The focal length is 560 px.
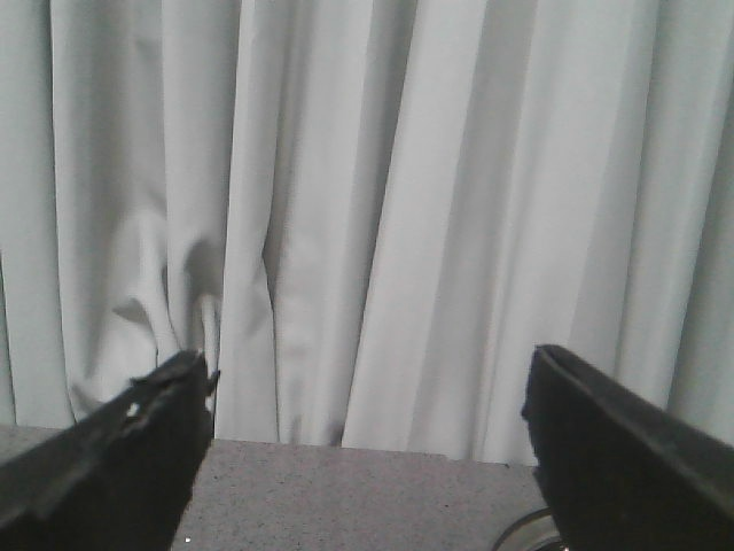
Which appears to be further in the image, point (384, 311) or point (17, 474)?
point (384, 311)

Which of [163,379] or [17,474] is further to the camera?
[163,379]

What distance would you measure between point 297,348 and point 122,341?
0.672 ft

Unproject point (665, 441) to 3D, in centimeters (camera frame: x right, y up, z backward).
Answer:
(3.9, -2.4, -7.4)

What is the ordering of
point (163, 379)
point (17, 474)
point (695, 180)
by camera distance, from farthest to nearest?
1. point (695, 180)
2. point (163, 379)
3. point (17, 474)

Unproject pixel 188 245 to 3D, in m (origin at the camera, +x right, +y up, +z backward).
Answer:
(-0.203, 0.008, -0.642)

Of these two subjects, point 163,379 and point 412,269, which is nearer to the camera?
point 163,379

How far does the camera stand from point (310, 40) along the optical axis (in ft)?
2.081

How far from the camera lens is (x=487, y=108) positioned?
63.1 cm

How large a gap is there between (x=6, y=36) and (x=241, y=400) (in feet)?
1.497

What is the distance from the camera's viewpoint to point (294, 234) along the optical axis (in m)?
0.674

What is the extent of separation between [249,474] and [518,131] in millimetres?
489

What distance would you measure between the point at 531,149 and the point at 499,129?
0.148 feet

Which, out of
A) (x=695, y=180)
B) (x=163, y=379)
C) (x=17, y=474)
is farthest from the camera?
(x=695, y=180)

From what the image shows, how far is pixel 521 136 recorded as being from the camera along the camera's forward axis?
2.151 feet

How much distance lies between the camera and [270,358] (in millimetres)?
680

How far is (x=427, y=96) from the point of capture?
617 mm

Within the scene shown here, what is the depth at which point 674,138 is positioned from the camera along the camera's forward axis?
2.160ft

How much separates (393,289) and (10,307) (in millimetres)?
426

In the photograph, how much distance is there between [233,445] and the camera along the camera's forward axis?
671 millimetres

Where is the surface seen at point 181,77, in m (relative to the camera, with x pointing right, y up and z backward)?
(-0.197, 0.185, -0.603)

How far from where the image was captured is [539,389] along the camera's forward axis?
0.338 feet

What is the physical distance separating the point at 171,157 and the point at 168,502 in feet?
1.907
